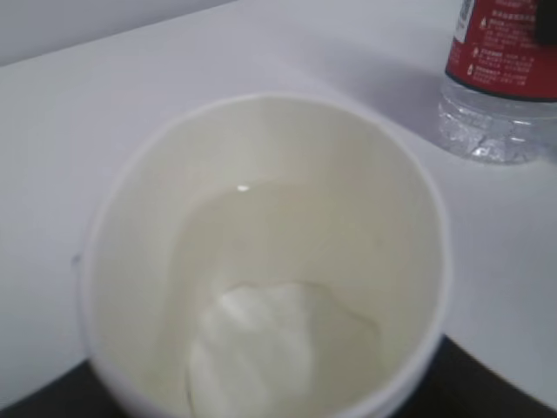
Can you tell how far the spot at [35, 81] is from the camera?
13.2 inches.
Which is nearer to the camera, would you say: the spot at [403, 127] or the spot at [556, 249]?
The spot at [556, 249].
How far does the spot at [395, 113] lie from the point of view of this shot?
11.7 inches.
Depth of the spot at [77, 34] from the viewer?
15.2 inches.
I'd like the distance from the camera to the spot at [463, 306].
7.3 inches.
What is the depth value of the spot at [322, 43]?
15.0 inches.
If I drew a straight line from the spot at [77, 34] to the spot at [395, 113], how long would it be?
11.4 inches.
